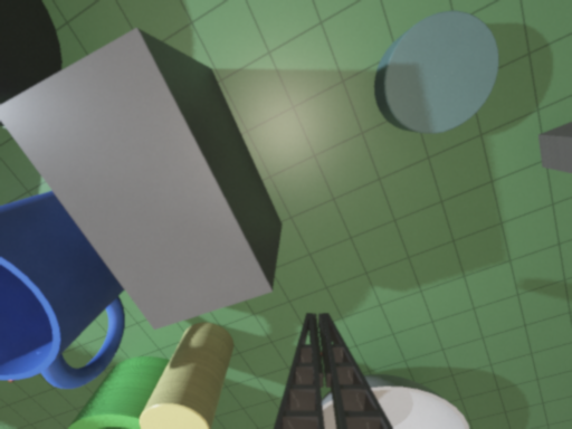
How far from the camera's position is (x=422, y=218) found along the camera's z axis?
175 millimetres

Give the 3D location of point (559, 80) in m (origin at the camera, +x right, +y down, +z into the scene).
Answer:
(0.149, -0.073, 0.144)

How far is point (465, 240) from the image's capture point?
0.588 feet

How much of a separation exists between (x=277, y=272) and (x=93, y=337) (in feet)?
0.569

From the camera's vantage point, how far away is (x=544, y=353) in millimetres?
210

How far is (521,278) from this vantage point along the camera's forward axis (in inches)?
7.39

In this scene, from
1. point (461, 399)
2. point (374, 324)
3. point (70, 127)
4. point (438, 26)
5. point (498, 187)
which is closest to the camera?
point (70, 127)

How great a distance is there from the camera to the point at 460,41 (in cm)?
12.3

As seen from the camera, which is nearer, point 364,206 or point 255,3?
point 255,3

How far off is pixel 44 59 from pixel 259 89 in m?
0.115

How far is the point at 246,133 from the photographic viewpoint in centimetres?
16.1

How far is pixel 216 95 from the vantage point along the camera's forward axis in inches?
5.42

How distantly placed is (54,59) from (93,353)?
0.751ft

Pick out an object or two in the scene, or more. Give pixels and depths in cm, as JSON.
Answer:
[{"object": "mug", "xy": [62, 289], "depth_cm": 11.4}, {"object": "bowl", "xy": [406, 404], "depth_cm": 23.2}, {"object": "block", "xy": [153, 175], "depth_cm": 9.6}, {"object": "cylinder", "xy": [191, 381], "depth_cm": 16.7}]

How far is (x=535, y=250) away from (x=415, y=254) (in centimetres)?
8.0

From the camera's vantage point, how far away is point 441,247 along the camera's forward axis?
18.2cm

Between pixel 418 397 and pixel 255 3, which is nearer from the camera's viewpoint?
pixel 255 3

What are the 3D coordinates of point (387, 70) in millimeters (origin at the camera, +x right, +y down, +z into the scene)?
(49, -70, 128)
